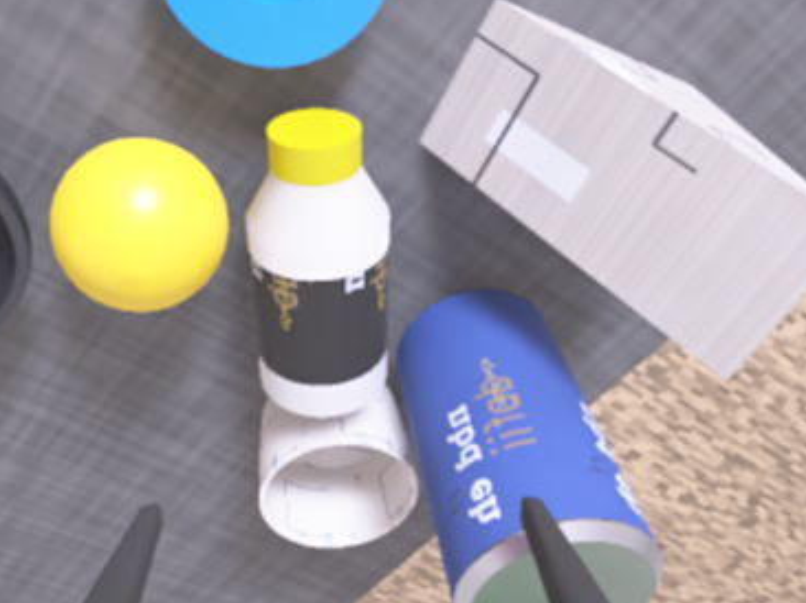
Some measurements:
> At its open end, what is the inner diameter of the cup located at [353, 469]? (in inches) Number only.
2.4
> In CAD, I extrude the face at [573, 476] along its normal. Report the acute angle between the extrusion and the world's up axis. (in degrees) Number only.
90
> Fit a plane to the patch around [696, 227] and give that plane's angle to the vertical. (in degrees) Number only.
40
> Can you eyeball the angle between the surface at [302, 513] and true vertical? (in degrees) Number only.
1
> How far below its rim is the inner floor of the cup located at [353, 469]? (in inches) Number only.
1.6
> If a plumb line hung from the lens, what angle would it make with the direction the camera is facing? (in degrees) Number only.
38
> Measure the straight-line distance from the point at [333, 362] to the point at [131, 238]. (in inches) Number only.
3.3
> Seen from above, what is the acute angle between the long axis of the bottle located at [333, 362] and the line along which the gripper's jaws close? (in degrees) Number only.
90
